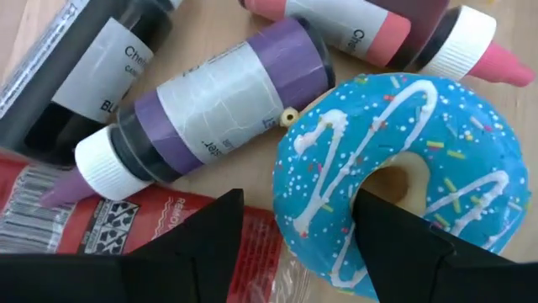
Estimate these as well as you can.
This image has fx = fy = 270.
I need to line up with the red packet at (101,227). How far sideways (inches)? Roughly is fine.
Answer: left: 3 in
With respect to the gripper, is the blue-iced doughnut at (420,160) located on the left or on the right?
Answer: right
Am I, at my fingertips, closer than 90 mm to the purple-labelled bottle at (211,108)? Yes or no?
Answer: yes
